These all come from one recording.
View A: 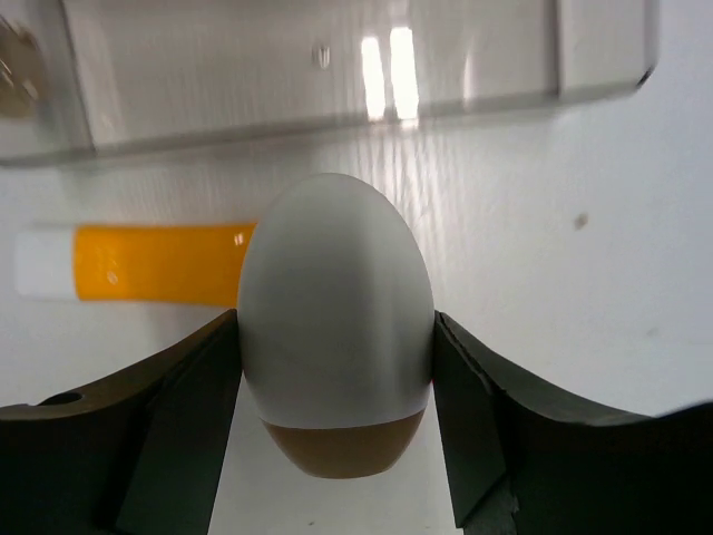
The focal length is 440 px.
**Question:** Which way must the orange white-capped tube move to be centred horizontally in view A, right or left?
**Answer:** Right.

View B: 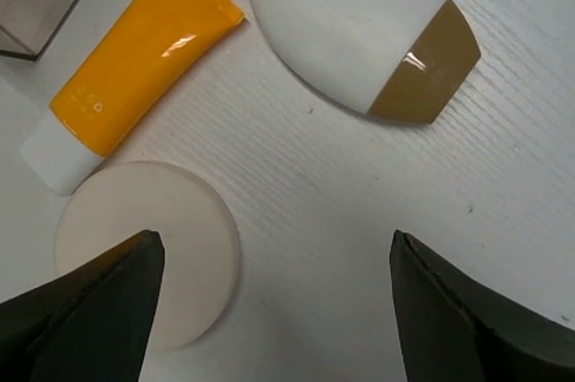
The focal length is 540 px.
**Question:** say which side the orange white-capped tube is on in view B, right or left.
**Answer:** Left.

